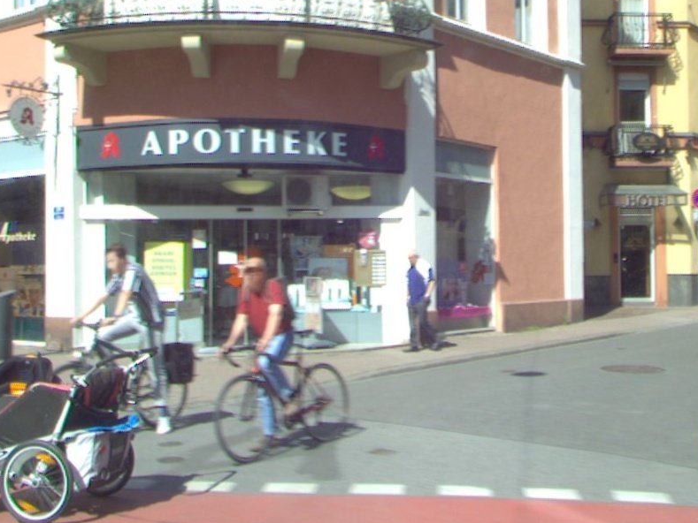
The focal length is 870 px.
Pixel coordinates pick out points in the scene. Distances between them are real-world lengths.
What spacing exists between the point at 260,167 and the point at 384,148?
2246 mm

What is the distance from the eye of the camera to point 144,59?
14.3m

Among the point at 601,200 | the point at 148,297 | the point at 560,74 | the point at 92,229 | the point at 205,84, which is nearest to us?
the point at 148,297

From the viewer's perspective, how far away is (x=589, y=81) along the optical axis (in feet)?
80.9

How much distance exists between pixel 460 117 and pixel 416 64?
2.38 meters

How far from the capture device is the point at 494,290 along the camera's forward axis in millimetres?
17603

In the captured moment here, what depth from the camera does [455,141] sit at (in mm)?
16624

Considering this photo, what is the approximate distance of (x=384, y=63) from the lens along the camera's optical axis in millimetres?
15002

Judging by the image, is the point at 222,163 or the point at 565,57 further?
the point at 565,57

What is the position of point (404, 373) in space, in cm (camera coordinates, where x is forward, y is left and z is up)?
(1269, -82, -158)

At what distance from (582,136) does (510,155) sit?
3.05 meters

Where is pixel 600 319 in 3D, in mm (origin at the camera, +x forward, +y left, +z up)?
(20774, -6070, -1343)

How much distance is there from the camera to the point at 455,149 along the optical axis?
1663cm

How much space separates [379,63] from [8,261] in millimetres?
8046

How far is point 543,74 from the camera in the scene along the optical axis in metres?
18.9

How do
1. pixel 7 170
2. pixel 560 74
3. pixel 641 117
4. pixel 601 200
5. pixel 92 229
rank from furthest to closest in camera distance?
pixel 641 117, pixel 601 200, pixel 560 74, pixel 7 170, pixel 92 229

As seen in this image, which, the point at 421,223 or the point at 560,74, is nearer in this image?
the point at 421,223

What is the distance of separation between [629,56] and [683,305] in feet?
23.0

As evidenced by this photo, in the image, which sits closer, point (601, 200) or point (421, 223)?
point (421, 223)

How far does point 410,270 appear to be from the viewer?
14.8 m

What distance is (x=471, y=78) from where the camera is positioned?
16.9m

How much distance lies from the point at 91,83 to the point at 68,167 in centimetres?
146

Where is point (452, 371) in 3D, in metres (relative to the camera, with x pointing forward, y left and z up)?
(12.75, -1.53, -1.56)
